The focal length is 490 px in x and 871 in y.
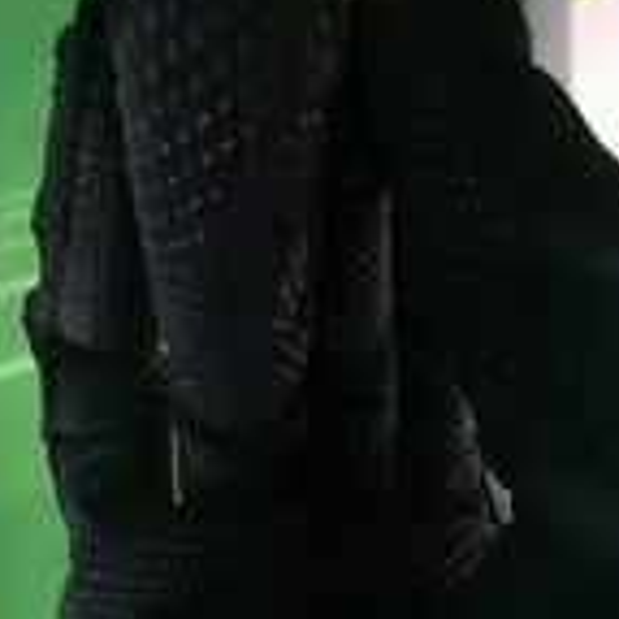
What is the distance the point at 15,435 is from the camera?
45.26 inches

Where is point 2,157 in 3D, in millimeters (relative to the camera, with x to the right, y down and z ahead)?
(-694, -191, 1043)

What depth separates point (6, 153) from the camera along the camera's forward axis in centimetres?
104.5

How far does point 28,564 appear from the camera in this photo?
120.9cm

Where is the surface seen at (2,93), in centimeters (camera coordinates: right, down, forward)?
(-68.4, -27.0, 102.2)

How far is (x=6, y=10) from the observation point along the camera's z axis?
99.7 cm

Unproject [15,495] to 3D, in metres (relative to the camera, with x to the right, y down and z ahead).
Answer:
(-0.724, 0.257, 1.171)

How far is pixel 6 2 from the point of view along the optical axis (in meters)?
0.994

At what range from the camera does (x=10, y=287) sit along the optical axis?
43.08 inches

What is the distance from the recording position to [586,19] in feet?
8.632

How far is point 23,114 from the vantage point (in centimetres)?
104.6

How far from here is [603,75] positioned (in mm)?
2677
